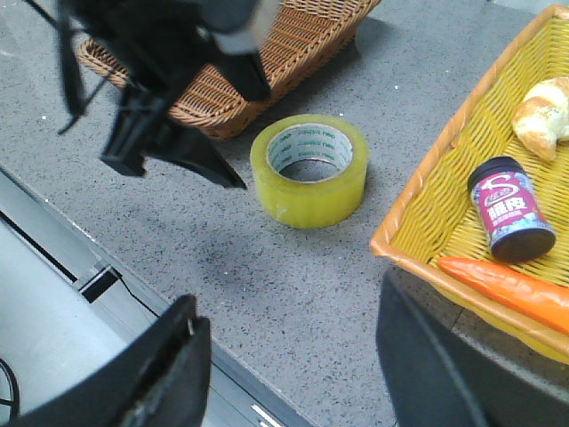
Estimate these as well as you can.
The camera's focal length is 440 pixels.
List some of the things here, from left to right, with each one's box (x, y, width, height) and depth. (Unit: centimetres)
- brown wicker basket: [78, 0, 303, 140]; 61.5 cm
- yellow tape roll: [251, 115, 118, 114]; 44.5 cm
- yellow basket: [371, 5, 198, 359]; 36.6 cm
- orange carrot: [438, 257, 131, 78]; 30.5 cm
- purple bottle: [468, 156, 88, 107]; 35.8 cm
- croissant: [512, 77, 57, 84]; 41.8 cm

